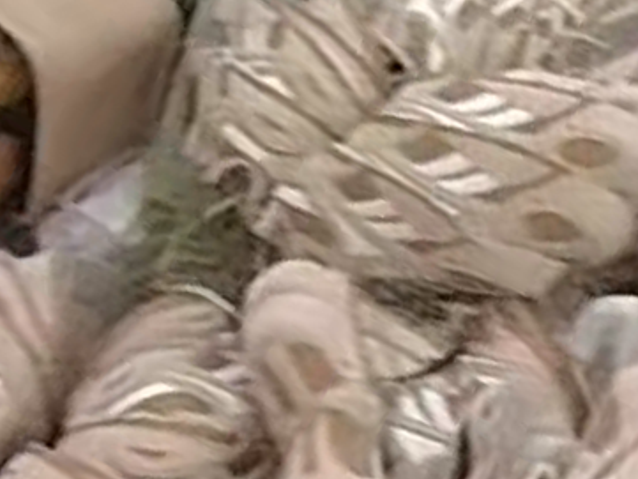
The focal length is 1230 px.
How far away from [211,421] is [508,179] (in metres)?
0.304

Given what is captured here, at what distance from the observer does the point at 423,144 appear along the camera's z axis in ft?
3.366

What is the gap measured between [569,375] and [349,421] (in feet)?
0.720

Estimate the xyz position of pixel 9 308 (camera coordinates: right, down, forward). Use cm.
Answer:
(-25.4, 5.7, 104.8)

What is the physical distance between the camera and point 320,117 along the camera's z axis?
1110 millimetres

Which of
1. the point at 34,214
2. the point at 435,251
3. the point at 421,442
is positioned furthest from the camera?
the point at 34,214

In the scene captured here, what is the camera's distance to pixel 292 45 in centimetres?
115.1

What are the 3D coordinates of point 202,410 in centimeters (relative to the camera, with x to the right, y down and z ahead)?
(-8.8, 13.1, 94.8)

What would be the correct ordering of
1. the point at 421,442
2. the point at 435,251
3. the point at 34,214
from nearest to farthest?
1. the point at 421,442
2. the point at 435,251
3. the point at 34,214

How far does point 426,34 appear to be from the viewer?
3.861 feet

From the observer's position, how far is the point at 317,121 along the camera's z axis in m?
1.110

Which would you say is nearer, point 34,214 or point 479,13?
point 479,13

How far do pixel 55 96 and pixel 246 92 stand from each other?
0.308m

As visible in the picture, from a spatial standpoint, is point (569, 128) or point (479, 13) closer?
point (569, 128)

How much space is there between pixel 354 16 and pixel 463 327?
0.353m

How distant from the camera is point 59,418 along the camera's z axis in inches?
41.36

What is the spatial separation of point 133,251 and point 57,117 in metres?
0.224

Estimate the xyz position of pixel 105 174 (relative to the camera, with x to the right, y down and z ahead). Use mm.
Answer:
(-224, -69, 1330)

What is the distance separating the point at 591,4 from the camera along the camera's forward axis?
1218mm

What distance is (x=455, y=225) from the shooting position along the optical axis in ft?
3.229

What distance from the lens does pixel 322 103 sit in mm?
1114

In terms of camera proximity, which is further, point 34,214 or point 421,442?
point 34,214

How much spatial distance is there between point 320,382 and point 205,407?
0.385 feet
